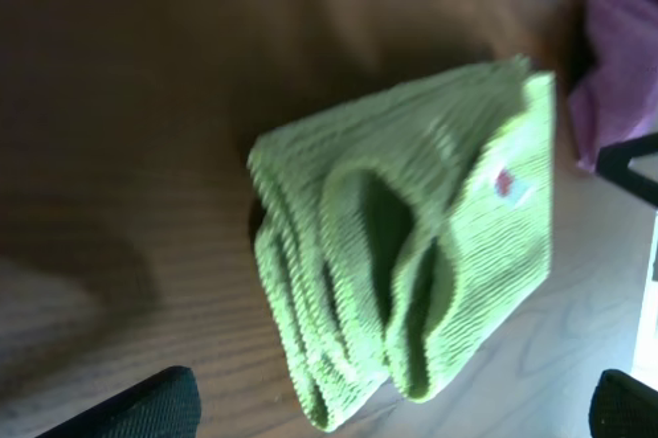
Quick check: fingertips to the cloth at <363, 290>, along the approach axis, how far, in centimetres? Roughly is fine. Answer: 4 centimetres.
